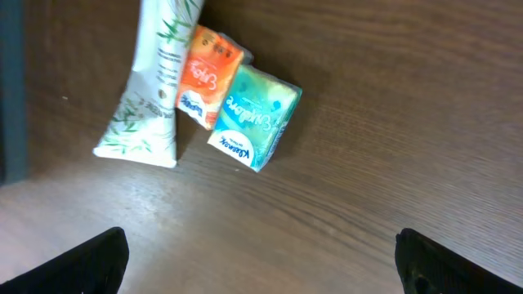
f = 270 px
What's the distance to the orange packet at (215, 57) from the camera position in cm? Answer in JSON. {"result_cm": 21.6}
The orange packet at (215, 57) — real length in cm? Answer in JSON. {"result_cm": 7.3}
Before I pick it up, is the teal packet at (262, 98) wider than 10 cm? Answer in JSON. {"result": false}
